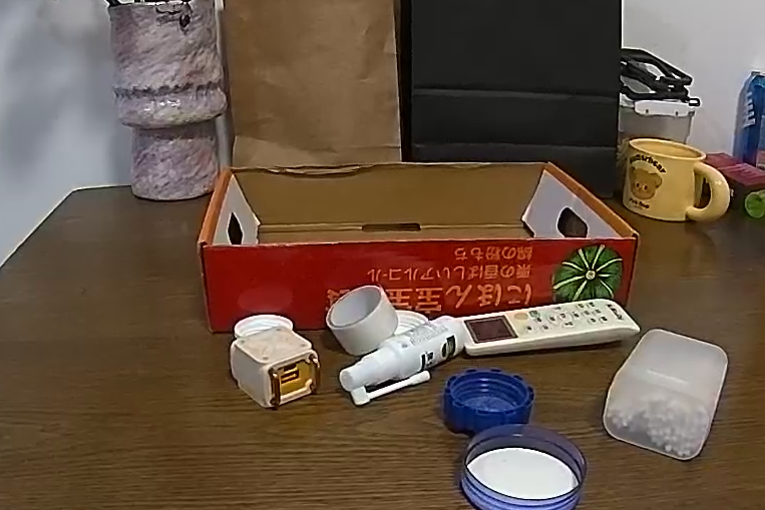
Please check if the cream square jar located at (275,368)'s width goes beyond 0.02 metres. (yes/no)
Yes.
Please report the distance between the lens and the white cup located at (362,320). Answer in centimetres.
49.2
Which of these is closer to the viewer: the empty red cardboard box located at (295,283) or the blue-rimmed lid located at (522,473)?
blue-rimmed lid
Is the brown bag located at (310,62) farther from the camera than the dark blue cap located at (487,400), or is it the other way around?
brown bag
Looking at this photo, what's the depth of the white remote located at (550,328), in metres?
0.501
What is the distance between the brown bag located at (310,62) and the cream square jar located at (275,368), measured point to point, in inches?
20.5
